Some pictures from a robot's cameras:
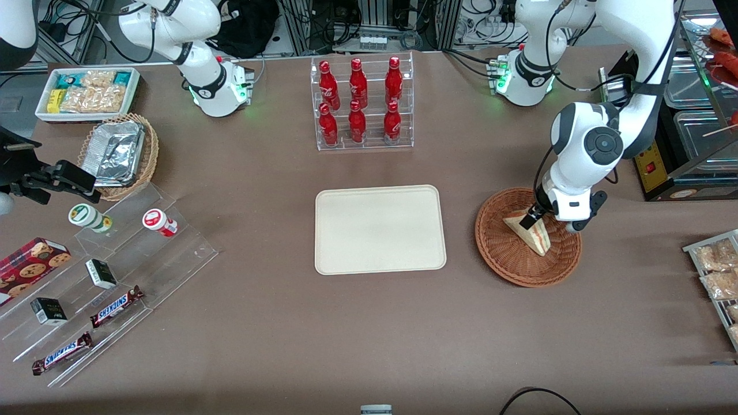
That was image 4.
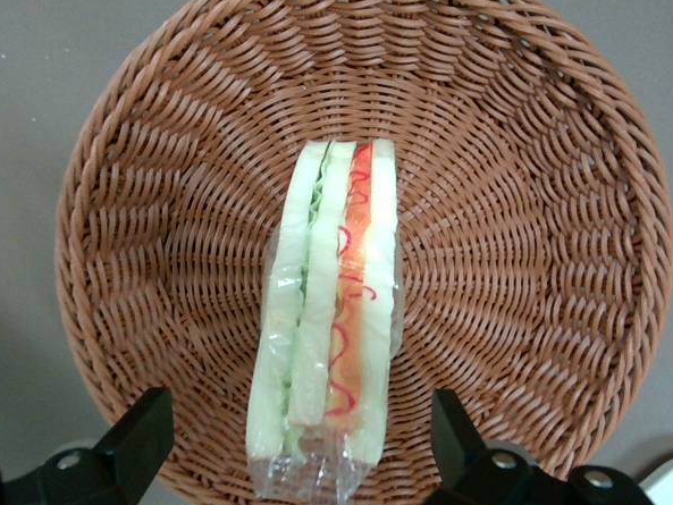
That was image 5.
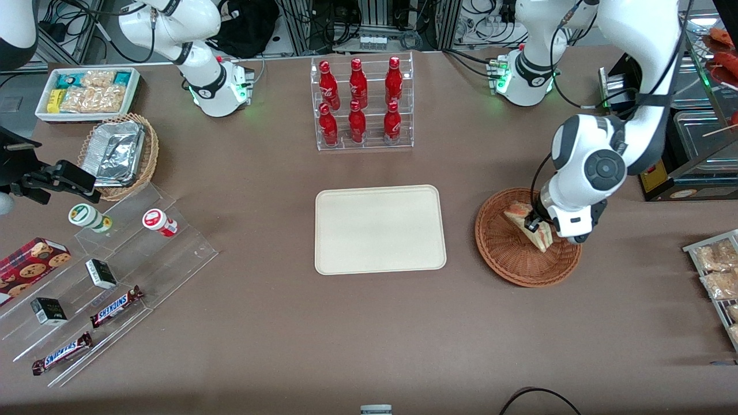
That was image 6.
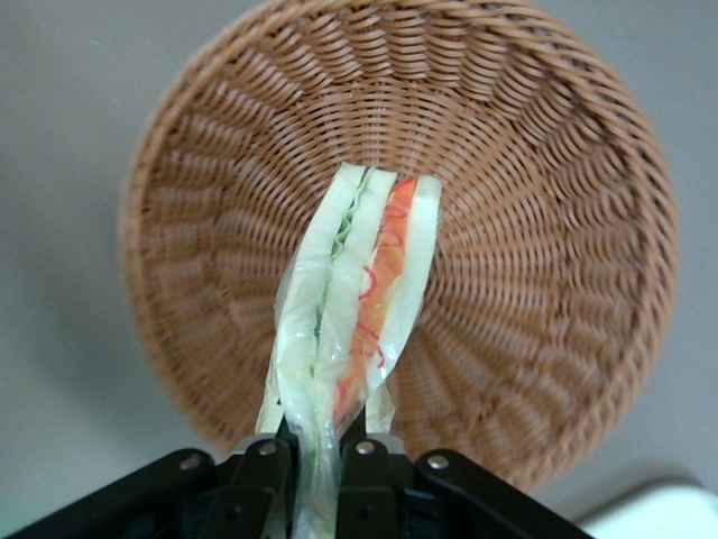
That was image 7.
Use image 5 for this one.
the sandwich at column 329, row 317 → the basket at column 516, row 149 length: 15 cm
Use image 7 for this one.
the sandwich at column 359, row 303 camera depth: 15 cm
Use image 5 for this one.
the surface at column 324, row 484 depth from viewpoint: 15 cm
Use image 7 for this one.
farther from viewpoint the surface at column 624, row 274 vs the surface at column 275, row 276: the surface at column 275, row 276
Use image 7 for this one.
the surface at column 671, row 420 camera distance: 28 cm
